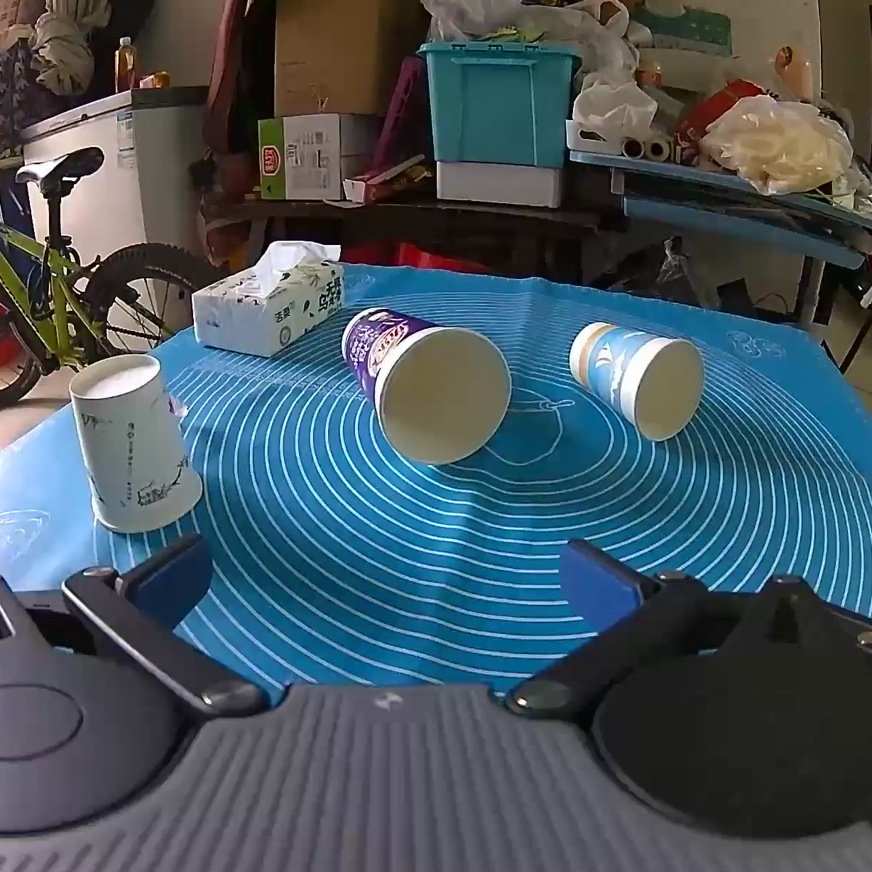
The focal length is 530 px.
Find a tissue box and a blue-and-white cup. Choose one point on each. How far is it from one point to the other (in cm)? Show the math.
Tissue box: pixel (272, 302), depth: about 43.0 cm
Blue-and-white cup: pixel (638, 380), depth: about 30.3 cm
Gap across the image: about 26.2 cm
Depth gap = 43.0 - 30.3 = 12.7 cm
Distance = sqrt(gap across the image^2 + depth gap^2) = sqrt(26.2^2 + 12.7^2) = 29.1 cm
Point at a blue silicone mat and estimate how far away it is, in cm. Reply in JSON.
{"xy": [460, 519], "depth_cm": 27.2}
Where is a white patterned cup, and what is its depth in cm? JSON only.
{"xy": [133, 444], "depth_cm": 24.3}
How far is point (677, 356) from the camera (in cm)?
30.4
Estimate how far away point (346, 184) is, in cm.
113.7
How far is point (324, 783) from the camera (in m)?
0.046
